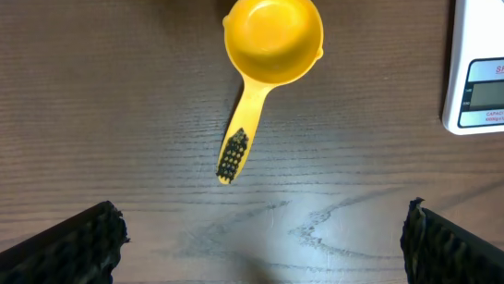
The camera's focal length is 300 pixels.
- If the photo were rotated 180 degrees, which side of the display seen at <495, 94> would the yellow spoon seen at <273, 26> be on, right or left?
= right
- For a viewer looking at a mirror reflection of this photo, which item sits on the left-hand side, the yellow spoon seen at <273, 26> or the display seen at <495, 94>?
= the display
